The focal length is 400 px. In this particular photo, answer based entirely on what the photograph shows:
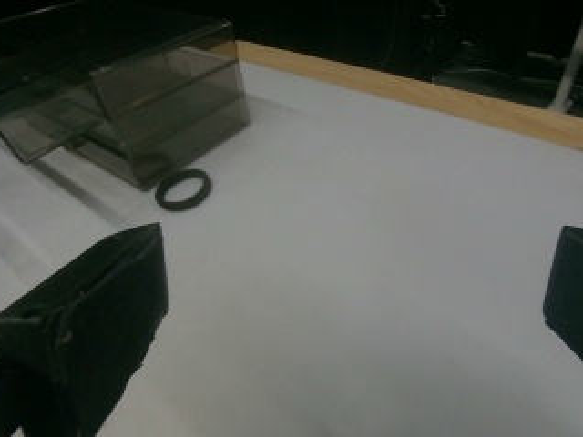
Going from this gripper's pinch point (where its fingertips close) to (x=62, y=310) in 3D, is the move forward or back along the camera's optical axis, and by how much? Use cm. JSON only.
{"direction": "back", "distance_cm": 5.3}

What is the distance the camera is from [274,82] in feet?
1.581

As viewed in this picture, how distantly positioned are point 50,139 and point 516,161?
35.7 centimetres

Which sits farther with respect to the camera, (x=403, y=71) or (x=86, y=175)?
(x=403, y=71)

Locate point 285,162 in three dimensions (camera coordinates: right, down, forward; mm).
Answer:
(-5, -50, 356)

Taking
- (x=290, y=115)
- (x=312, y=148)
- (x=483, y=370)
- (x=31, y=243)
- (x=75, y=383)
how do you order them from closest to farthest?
(x=75, y=383) → (x=483, y=370) → (x=31, y=243) → (x=312, y=148) → (x=290, y=115)

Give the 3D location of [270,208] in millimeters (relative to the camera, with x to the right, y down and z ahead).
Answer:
(-16, -8, 314)

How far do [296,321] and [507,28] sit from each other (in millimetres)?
1663

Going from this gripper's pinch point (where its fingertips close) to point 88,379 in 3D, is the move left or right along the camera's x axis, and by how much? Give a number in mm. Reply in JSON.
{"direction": "left", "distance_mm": 47}

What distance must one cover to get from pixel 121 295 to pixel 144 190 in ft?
0.958

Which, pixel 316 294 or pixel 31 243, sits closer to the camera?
pixel 316 294

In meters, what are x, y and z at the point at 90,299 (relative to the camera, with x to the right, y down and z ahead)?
(-0.031, 0.013, 0.063)

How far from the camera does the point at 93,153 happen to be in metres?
0.374

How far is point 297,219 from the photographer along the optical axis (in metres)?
0.302

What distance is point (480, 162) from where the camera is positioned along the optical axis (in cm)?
32.6

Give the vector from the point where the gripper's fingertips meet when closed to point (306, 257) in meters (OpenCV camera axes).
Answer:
(-0.004, 0.021, 0.161)

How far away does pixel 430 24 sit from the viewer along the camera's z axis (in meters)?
1.646

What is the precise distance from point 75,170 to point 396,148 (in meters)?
0.302

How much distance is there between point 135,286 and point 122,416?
0.170 meters

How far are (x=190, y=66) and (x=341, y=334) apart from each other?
0.807ft

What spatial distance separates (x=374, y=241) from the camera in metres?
0.277

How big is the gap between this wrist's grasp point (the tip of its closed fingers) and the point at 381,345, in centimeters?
13.1

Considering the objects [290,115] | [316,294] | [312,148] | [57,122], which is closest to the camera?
[316,294]

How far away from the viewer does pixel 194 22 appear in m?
0.352

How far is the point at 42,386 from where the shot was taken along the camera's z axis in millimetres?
58

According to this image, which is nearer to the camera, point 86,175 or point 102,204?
point 102,204

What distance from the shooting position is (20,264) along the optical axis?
300 mm
